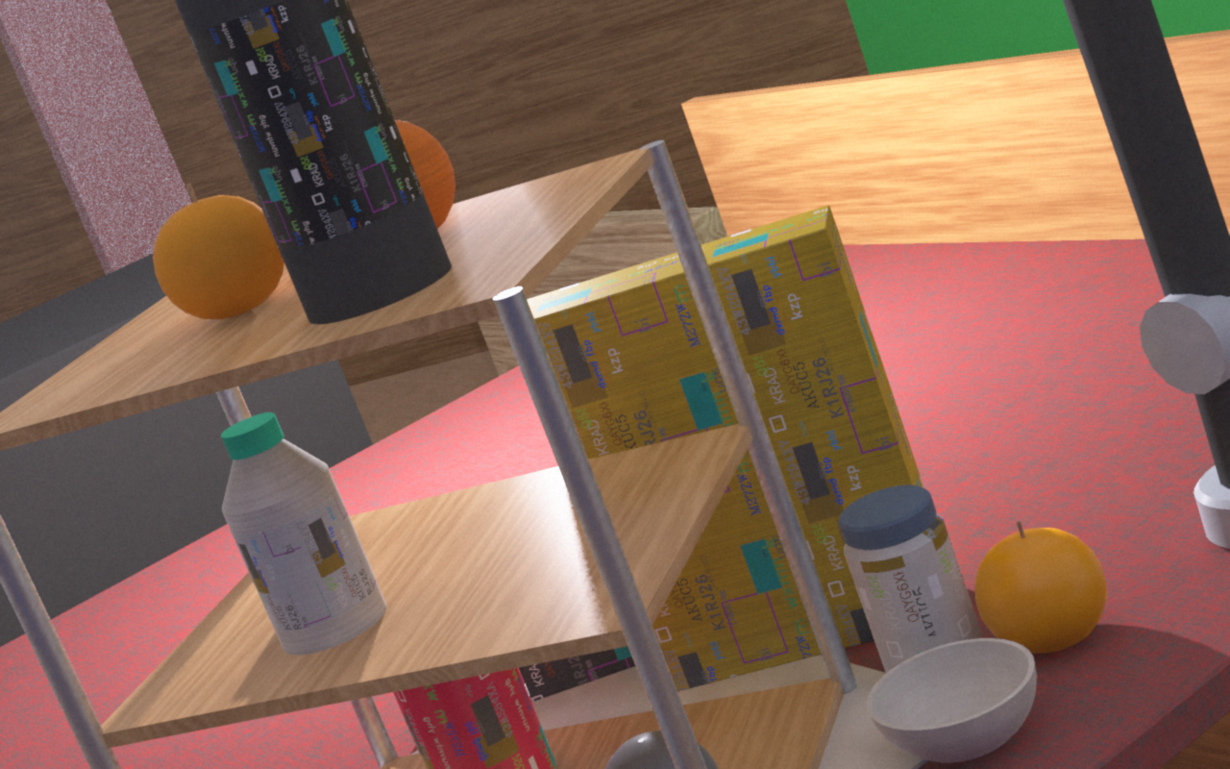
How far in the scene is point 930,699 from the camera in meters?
1.13

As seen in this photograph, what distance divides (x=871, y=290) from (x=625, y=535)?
0.98 m

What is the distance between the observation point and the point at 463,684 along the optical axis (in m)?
1.17

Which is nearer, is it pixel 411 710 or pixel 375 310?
pixel 375 310

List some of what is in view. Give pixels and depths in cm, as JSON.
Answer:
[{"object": "bottle", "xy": [297, 540], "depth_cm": 104.2}, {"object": "jar", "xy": [906, 573], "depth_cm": 114.7}]

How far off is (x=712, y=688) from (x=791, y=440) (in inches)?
6.86

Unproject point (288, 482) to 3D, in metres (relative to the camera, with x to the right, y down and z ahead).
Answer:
(-0.169, 0.050, 1.041)

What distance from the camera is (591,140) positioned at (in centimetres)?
464.0

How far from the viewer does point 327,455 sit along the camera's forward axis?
2476 millimetres

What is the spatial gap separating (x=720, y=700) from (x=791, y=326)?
23.6 cm

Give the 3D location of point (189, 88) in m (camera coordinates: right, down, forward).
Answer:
(-1.037, -0.721, 4.906)

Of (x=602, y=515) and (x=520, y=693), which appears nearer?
(x=602, y=515)

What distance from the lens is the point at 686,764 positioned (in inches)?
37.63

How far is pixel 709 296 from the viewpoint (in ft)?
3.73

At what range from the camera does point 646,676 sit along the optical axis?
0.94 meters

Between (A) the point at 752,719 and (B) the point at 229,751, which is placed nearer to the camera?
(A) the point at 752,719

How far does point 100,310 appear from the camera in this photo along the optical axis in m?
2.47

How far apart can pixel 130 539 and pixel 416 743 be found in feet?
4.03
